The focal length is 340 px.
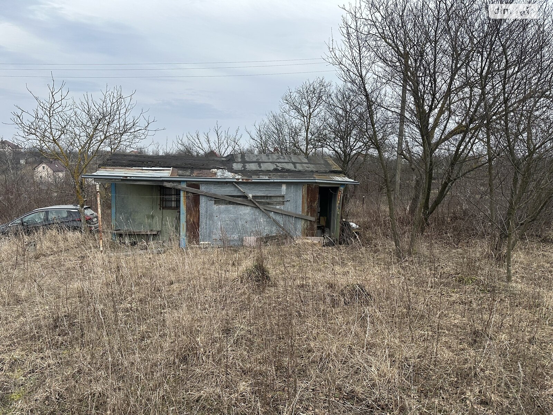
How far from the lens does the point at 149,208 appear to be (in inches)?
433

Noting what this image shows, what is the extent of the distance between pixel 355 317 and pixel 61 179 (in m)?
23.2

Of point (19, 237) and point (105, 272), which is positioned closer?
point (105, 272)

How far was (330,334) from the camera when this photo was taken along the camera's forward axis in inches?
160

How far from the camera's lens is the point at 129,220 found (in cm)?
1073

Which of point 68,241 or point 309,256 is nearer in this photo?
point 309,256

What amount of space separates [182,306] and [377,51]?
7.06 m

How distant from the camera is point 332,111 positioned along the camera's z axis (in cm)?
1777

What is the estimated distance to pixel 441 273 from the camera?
7.07 metres

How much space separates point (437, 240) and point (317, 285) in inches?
255

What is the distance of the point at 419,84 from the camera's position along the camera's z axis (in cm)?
781

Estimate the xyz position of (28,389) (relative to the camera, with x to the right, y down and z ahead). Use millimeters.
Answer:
(-2447, 1795, 3402)

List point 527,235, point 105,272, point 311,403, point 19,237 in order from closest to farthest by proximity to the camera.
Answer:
point 311,403
point 105,272
point 19,237
point 527,235

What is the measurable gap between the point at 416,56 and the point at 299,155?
6132 mm

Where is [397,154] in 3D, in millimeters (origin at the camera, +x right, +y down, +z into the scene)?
(4851, -2145, 13828)

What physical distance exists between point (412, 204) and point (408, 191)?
18.5 ft

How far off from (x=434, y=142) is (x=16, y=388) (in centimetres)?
1105

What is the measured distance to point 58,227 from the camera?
11492mm

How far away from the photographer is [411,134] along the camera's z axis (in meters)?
10.6

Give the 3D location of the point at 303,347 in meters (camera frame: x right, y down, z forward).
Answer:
(0.32, 1.63, 4.01)

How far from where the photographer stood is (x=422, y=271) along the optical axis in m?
6.07

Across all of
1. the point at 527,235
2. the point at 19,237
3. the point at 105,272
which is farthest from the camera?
the point at 527,235

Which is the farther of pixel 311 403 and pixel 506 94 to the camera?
pixel 506 94
